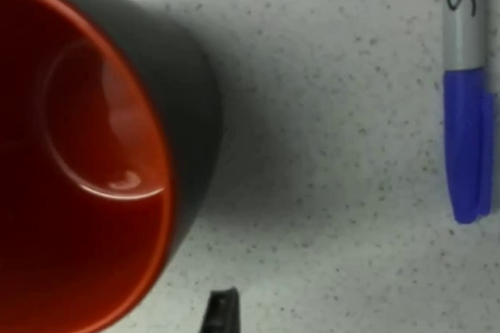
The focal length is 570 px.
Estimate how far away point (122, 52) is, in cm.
11.4
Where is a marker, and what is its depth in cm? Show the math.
Pixel: (468, 101)
Edges: (444, 92), (488, 91)
Span in the image = sqrt((488 - 444)^2 + (92 - 91)^2) = 44 px
True span ≈ 1.4 cm
Depth = focal length * true span / span in the image = 570 * 1.4 / 44 = 18.1 cm
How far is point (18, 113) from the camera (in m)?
0.193
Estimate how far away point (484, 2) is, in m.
0.179
